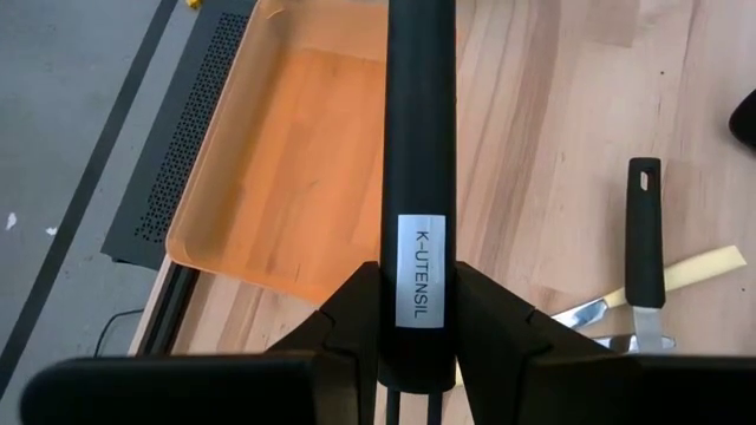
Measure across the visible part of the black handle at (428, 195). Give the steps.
True size ≈ 1.9 cm
Edges: (383, 195), (455, 196)
Size in the image = sqrt((455 - 383)^2 + (196 - 195)^2) = 72 px
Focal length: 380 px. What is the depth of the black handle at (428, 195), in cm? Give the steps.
Distance = focal length * true size / size in the image = 380 * 1.9 / 72 = 10.0 cm
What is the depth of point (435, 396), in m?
0.094
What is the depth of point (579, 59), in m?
0.368
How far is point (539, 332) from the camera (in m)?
0.064
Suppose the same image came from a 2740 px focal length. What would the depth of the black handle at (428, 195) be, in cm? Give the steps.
Distance = focal length * true size / size in the image = 2740 * 1.9 / 72 = 72.3 cm
